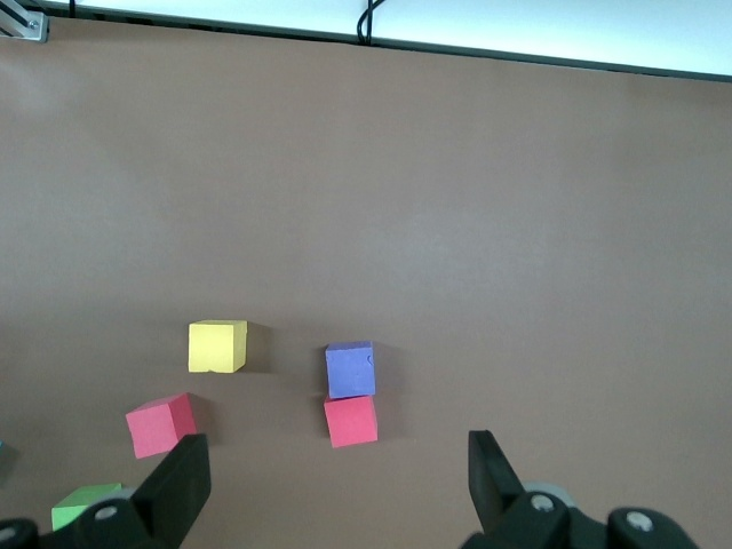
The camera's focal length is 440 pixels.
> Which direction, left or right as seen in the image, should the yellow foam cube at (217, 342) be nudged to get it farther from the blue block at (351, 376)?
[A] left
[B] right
[A] left
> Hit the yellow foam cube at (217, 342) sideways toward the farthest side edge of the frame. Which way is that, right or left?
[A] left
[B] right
[B] right
